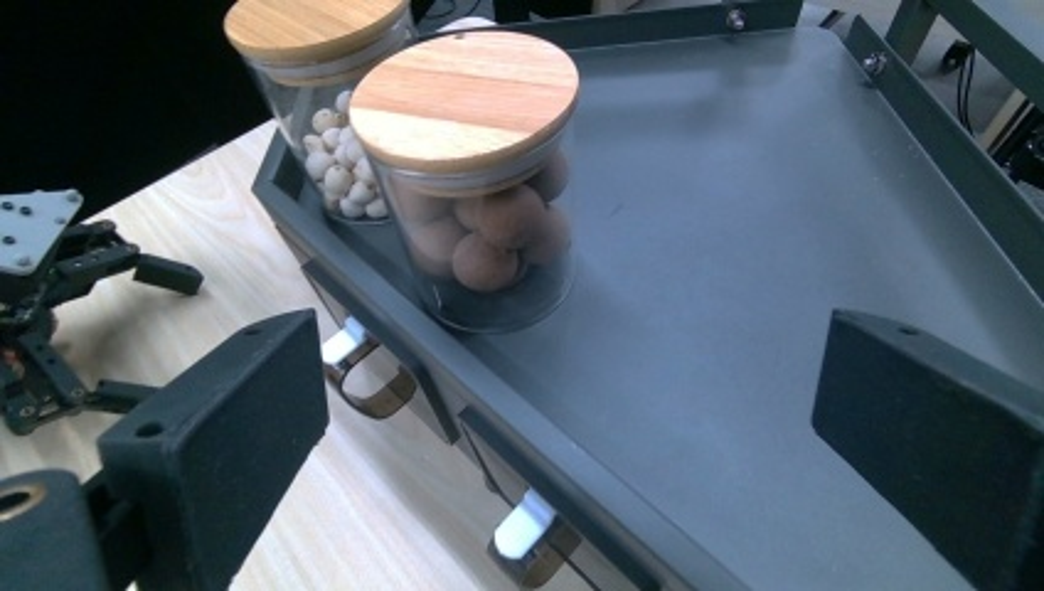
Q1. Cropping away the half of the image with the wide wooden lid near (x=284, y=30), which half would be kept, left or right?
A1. right

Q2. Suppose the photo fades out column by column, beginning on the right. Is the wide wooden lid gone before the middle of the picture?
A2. no

